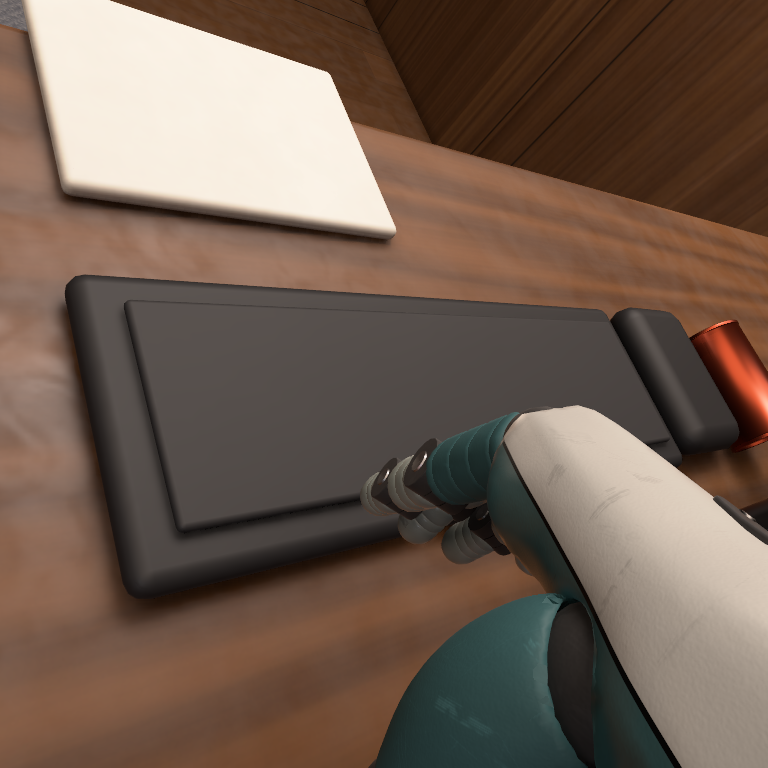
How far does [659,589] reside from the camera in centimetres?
8.3

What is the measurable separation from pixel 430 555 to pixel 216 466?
0.134 meters

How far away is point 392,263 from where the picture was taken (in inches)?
18.26

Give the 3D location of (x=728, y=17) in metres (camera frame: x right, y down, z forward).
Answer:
(0.773, -0.822, 1.488)

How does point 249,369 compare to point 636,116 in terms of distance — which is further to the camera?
point 636,116

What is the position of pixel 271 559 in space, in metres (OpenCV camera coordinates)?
(-0.048, 0.075, 0.285)

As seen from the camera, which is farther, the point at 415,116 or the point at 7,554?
the point at 415,116

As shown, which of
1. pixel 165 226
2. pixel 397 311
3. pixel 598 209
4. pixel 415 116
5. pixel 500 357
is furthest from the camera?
pixel 415 116

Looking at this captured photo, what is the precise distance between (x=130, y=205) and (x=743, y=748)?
0.362 meters

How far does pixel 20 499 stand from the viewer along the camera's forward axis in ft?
0.835

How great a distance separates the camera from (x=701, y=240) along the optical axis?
87.5 centimetres

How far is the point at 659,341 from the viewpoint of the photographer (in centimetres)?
56.5

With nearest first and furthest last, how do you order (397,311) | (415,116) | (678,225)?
(397,311), (678,225), (415,116)

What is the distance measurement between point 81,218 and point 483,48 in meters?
1.992

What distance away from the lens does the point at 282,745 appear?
0.265 metres

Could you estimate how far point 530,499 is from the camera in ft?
0.384

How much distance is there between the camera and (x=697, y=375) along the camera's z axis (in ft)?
1.886

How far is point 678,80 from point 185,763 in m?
1.767

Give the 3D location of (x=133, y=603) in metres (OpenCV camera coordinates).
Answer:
(-0.098, 0.086, 0.259)

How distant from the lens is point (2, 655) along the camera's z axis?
0.745 feet

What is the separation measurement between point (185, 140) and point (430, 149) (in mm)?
253

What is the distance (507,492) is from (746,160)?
5.375ft

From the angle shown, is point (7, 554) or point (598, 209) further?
point (598, 209)
